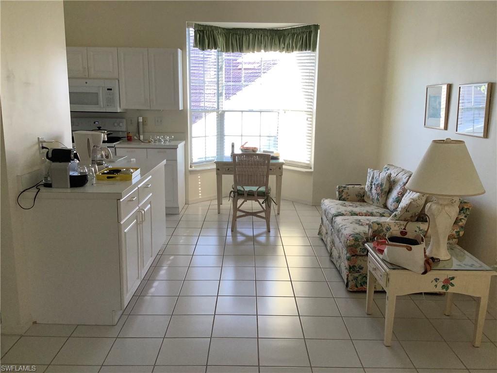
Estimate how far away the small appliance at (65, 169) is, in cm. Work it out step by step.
Endpoints: (44, 181), (87, 181)
Real span ≈ 29.6 cm
Span in the image = 87 − 44 = 43 px
Focal length ≈ 440 px
Depth = focal length × real span / span in the image = 440 × 29.6 / 43 = 302.9 cm
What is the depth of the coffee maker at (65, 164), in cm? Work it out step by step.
Endpoints: (44, 181), (87, 181)
Real span ≈ 29.6 cm
Span in the image = 87 − 44 = 43 px
Depth = focal length × real span / span in the image = 440 × 29.6 / 43 = 302.9 cm
